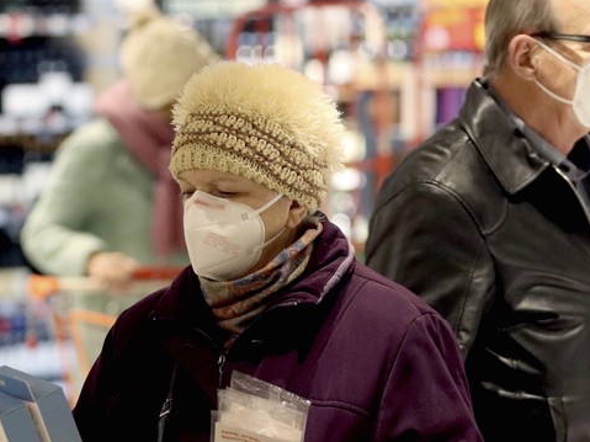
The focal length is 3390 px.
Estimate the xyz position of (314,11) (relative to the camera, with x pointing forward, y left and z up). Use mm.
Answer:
(19507, -113, 1203)

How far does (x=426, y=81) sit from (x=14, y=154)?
2.77m

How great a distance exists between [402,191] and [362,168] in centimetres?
1066

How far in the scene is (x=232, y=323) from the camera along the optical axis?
13.9 feet

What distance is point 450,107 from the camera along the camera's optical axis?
63.0 ft

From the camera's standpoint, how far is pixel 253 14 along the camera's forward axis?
15.3m

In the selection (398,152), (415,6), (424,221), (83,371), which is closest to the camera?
(424,221)

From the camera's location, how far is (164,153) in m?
10.7

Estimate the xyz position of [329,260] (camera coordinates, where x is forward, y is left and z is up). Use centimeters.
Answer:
(427, -4, -5)

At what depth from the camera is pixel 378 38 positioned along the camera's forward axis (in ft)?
50.5

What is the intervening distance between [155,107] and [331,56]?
967 cm

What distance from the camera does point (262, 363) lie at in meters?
4.10

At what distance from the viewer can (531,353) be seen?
5008mm

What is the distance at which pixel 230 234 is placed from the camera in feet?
13.6

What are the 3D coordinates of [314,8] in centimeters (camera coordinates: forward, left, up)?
(1707, -10, 107)

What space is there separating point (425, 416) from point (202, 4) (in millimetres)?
17453

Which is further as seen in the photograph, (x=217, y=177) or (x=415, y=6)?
(x=415, y=6)

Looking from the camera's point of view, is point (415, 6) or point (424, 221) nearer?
point (424, 221)

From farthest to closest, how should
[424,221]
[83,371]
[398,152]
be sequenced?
[398,152], [83,371], [424,221]

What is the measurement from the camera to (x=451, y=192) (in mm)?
5048

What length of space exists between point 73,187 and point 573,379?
5675 mm

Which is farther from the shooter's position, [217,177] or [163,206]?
[163,206]

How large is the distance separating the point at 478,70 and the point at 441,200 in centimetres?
1337
